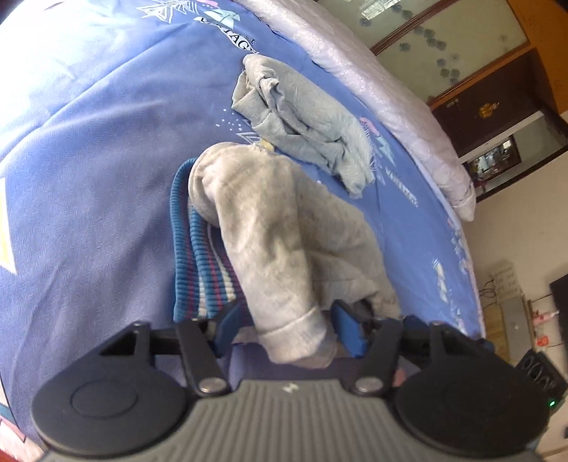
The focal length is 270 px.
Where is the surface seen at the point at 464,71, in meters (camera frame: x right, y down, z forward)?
(1.476, -1.464, 1.489)

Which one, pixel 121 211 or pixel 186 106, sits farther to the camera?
pixel 186 106

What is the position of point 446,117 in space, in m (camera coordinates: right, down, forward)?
(1.496, -1.214, 1.984)

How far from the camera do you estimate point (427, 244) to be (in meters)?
0.643

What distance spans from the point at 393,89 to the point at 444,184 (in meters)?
0.487

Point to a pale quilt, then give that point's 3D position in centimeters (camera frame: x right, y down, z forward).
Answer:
(373, 78), at (30.4, -60.7, 79.2)

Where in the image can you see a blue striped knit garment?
[199,270]

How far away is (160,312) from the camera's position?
16.9 cm

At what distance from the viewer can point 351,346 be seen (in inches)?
4.11

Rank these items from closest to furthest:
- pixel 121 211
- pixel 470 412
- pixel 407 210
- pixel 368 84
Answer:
1. pixel 470 412
2. pixel 121 211
3. pixel 407 210
4. pixel 368 84

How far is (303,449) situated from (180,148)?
27.1 centimetres

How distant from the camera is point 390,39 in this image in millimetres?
1495

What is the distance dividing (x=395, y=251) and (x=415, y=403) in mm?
461

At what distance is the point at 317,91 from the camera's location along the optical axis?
41.5cm

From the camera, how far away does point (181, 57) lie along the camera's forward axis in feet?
0.958

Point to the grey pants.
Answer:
(270, 242)

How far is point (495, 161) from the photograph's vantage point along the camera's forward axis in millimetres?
3006

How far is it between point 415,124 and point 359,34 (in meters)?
1.321

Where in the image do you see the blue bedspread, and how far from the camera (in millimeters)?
(89, 149), 170 millimeters

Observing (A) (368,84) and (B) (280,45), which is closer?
(B) (280,45)

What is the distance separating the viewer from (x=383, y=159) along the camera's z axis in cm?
66.5
